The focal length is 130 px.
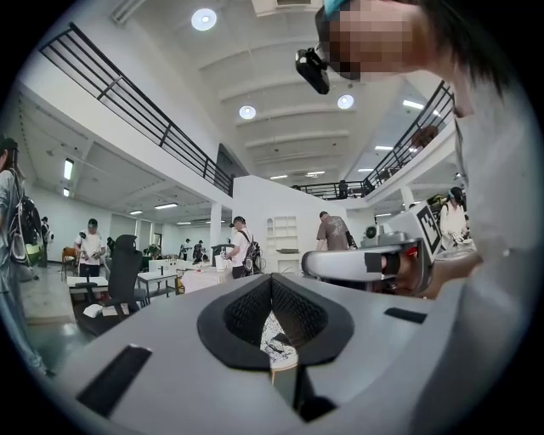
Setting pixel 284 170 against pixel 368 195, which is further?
pixel 284 170

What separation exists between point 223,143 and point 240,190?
70.78 inches

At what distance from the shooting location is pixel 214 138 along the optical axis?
11.510 feet

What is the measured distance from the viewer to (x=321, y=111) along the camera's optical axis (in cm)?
361.9

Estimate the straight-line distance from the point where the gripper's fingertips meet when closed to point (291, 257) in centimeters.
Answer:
347.4

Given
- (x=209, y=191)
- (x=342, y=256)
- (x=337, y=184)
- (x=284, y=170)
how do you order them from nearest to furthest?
(x=342, y=256) → (x=209, y=191) → (x=337, y=184) → (x=284, y=170)

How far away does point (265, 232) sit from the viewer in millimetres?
3765

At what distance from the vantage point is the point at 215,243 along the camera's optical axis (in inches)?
119.09

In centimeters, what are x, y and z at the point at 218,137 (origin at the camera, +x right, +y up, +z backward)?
(-168.8, 252.8, -362.9)

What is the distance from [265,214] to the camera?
3.902 metres

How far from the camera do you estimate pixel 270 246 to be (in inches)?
143.56

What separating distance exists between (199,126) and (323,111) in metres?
4.056

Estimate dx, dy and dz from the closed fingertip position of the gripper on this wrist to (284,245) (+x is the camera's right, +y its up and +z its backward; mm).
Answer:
(378, -846, -3507)

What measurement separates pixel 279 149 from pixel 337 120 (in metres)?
2.694

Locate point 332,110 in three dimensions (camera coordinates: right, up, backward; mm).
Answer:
(2172, 3690, -3496)

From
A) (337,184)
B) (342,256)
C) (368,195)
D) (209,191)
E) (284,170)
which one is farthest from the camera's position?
(284,170)

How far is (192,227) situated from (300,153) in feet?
19.263

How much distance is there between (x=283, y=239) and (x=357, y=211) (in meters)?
3.542

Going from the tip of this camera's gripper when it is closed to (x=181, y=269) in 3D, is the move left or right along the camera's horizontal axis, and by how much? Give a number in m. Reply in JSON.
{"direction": "left", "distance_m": 1.924}

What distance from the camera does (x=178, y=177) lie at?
2.133 metres

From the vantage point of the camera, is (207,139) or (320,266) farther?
(207,139)

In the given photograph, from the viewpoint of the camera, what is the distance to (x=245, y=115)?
3072mm

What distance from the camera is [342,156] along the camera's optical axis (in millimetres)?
5605

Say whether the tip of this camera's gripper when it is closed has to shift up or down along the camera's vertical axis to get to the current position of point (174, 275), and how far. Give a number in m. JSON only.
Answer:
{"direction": "down", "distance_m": 1.020}

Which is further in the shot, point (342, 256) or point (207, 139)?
point (207, 139)

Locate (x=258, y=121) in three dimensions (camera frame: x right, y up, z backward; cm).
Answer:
(-43.7, 341.0, -403.6)

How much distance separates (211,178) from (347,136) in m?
5.483
